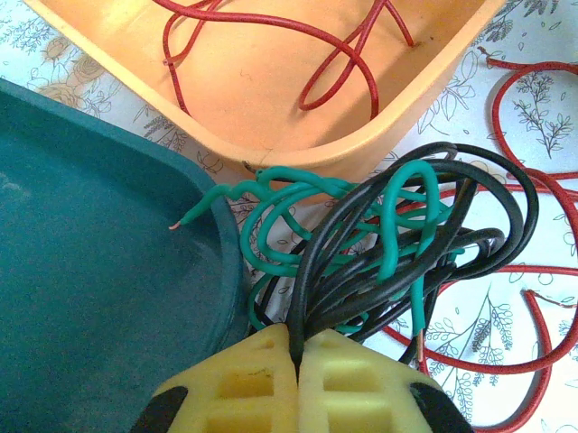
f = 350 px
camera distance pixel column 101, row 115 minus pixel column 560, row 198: 0.061 meters.
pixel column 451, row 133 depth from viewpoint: 0.184 meters.
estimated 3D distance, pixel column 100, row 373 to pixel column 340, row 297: 0.137 meters.
